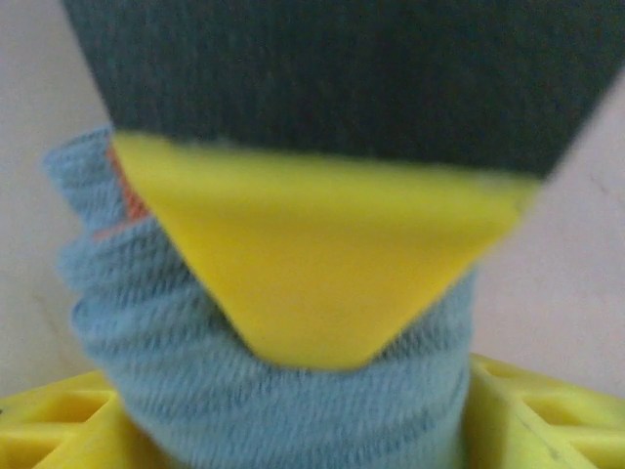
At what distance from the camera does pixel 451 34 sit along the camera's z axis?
2.9cm

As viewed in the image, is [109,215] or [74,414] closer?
[109,215]

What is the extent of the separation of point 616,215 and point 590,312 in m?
0.062

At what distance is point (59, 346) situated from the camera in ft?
0.277

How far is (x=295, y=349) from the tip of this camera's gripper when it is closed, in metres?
0.046

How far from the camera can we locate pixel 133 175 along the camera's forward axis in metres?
0.036

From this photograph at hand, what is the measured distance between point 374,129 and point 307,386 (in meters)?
0.038

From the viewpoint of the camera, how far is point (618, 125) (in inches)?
8.68

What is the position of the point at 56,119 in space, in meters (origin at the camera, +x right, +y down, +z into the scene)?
(-0.060, -0.027, 0.090)

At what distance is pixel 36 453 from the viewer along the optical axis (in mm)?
60

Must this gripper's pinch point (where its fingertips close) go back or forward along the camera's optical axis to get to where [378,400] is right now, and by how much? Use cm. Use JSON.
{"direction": "back", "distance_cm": 4.0}

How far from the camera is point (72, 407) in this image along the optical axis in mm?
72

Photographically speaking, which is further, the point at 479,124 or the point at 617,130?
the point at 617,130

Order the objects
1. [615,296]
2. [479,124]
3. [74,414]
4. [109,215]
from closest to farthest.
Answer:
[479,124] → [109,215] → [74,414] → [615,296]

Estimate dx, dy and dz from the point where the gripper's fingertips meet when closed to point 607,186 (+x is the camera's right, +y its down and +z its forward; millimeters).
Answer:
(160, -60, 113)

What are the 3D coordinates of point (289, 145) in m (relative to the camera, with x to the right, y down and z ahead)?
(-0.002, -0.008, 0.034)

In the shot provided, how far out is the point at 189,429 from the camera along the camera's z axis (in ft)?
0.182

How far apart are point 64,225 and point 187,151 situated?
70mm

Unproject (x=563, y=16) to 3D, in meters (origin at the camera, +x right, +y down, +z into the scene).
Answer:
(0.019, -0.016, 0.028)

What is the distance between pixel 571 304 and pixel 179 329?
0.188 m

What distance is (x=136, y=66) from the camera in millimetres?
32

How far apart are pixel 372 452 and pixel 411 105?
48 mm

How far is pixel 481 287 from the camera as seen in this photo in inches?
5.90

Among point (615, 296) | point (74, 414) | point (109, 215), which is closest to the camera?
point (109, 215)

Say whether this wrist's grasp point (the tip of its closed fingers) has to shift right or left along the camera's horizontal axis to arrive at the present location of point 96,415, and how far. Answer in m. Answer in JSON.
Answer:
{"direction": "left", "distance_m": 0.037}

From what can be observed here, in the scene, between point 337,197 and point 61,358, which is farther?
point 61,358

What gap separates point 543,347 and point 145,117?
183 millimetres
